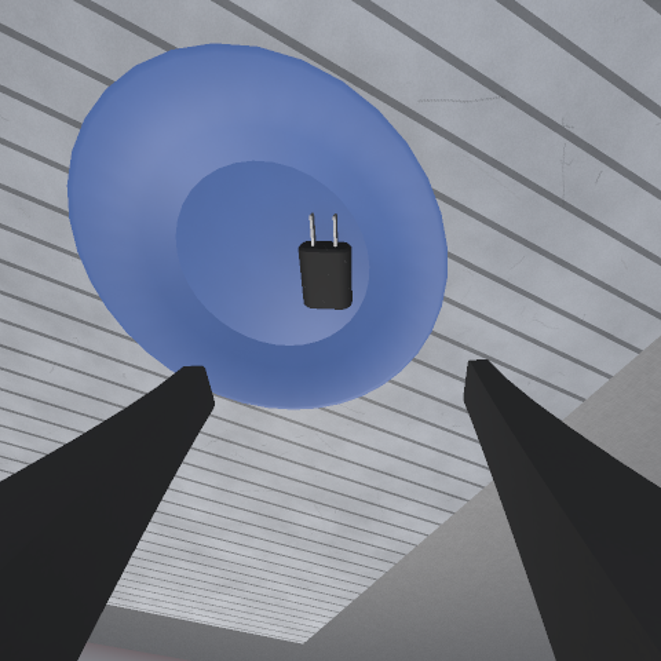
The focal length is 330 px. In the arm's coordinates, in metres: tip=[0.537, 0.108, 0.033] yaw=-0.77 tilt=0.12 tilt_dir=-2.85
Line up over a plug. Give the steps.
Plug: pixel (325, 271)
Going straight down, the gripper lands at: (363, 253)
Error right in the image ≈ -0.021 m
Error up in the image ≈ -0.005 m
Image right, in the arm's axes = (cos(yaw), sin(yaw)) = (cos(-0.77), sin(-0.77)) = (0.718, -0.696)
Image up, in the arm's axes = (-sin(yaw), cos(yaw)) = (0.696, 0.718)
Move = error right · image right + error up · image up = -0.021 · (0.718, -0.696) + (-0.005) · (0.696, 0.718) = (-0.019, 0.011) m
New position = tip + move = (0.537, 0.108) + (-0.019, 0.011) = (0.518, 0.119) m
Distance to move = √((-0.019)² + 0.011²) = 0.022 m
Lined up before moving (within 0.02 m)? 0.022 ≥ 0.02, so no
